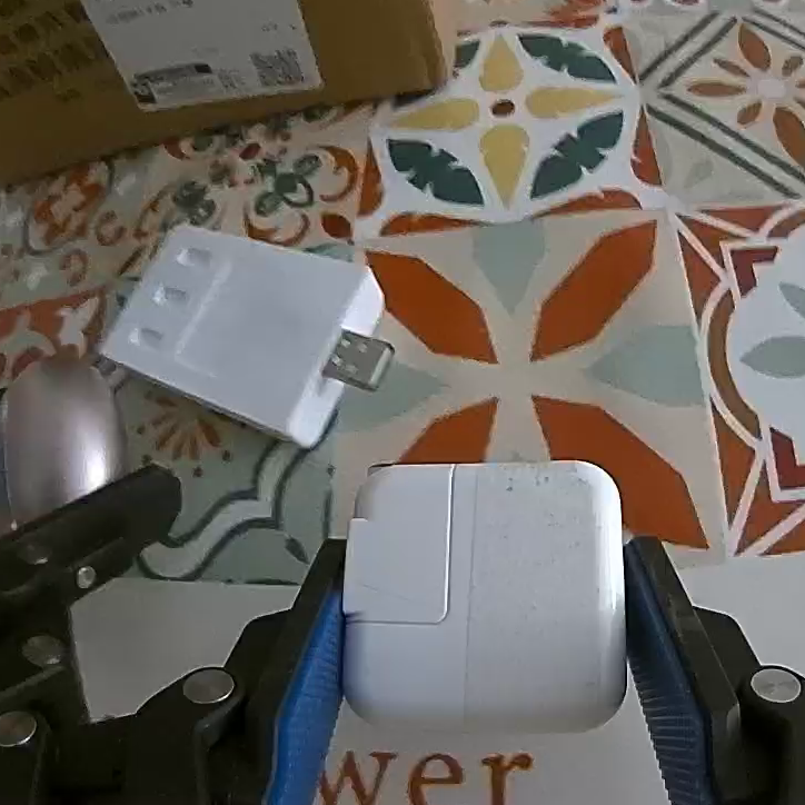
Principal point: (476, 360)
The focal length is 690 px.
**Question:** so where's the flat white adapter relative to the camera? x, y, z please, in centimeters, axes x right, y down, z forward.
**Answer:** (-6.4, -1.4, 17.3)

